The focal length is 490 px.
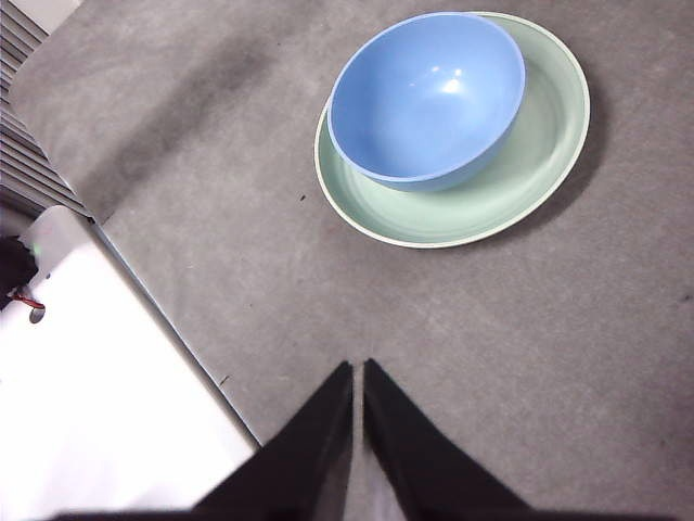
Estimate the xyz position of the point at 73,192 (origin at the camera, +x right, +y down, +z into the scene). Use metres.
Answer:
(-0.294, -0.069, 0.512)

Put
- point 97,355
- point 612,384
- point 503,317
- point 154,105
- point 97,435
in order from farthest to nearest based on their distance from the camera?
1. point 154,105
2. point 97,355
3. point 97,435
4. point 503,317
5. point 612,384

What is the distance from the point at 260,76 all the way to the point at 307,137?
98mm

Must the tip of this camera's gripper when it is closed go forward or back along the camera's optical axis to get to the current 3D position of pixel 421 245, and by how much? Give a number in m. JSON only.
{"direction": "forward", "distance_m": 0.212}

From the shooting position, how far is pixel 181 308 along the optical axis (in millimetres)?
410

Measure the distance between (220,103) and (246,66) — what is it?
0.152 feet

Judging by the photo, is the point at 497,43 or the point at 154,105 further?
the point at 154,105

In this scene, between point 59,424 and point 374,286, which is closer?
point 374,286

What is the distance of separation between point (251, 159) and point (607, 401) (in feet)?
1.106

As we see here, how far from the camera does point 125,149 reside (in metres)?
0.508

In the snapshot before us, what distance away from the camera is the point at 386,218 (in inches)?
14.45

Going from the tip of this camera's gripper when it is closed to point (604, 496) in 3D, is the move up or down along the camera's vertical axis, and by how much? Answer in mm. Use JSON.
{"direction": "down", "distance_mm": 100}

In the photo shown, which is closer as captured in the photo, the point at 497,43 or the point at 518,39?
the point at 497,43

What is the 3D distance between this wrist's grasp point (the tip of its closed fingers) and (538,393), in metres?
0.211

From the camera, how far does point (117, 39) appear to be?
58.5 centimetres

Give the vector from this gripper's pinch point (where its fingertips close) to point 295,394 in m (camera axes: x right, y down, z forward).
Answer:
(-0.044, 0.067, 0.225)

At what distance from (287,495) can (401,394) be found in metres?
0.038

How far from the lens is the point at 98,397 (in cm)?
40.4

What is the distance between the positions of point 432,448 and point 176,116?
0.495 metres

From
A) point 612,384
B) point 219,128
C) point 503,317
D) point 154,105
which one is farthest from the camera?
point 154,105

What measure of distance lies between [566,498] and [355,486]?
0.125 meters

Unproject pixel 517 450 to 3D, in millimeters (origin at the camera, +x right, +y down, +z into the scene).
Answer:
(95, 113, 289)

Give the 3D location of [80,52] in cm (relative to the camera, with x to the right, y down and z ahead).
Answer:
(-33.7, -25.3, 60.2)

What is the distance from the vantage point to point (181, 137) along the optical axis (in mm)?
486

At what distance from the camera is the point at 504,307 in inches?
12.62

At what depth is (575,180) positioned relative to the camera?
335mm

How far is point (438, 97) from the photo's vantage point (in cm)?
38.5
